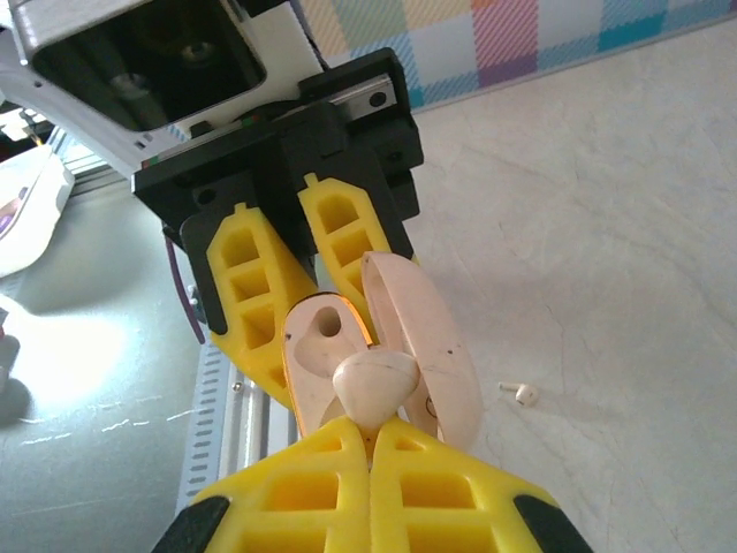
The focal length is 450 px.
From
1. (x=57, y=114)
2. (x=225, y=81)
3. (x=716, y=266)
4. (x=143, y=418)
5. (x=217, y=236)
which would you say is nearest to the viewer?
(x=225, y=81)

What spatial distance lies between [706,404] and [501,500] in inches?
14.49

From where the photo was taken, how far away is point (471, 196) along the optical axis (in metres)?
0.52

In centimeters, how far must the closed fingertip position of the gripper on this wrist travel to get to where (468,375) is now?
2.5

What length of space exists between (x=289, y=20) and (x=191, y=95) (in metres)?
0.04

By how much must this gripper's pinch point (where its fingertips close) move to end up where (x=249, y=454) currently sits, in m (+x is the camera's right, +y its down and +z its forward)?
(-0.107, 0.128, 0.325)

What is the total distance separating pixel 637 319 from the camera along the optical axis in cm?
38.5

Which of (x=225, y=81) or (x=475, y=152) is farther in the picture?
(x=475, y=152)

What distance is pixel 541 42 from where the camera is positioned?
2.120ft

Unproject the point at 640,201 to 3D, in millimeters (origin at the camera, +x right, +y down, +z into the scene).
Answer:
(278, -77, 450)

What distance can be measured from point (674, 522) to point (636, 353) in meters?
0.12

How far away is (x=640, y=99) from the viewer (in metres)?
0.53

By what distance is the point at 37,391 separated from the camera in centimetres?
54.5

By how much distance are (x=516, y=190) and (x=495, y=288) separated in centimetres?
13.1

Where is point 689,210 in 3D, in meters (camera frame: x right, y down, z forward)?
(0.312, -0.065, 0.428)

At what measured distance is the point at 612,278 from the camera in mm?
413

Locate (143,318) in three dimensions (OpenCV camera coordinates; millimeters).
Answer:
(-274, 50, 561)

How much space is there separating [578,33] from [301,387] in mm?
727

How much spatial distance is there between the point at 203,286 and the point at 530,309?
1.153ft

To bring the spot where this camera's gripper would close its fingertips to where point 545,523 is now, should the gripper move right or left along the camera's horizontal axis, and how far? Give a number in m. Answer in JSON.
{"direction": "right", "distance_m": 0.021}

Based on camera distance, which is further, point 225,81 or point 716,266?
point 716,266

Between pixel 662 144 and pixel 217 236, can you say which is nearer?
pixel 217 236

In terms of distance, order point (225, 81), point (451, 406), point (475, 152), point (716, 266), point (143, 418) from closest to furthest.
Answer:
point (451, 406)
point (225, 81)
point (716, 266)
point (143, 418)
point (475, 152)

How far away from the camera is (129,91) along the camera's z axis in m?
0.10

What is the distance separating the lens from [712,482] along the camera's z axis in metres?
0.31

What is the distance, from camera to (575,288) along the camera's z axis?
1.371 feet

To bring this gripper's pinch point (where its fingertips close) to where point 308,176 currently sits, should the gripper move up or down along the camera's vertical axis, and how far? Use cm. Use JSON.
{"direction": "up", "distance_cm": 6.5}
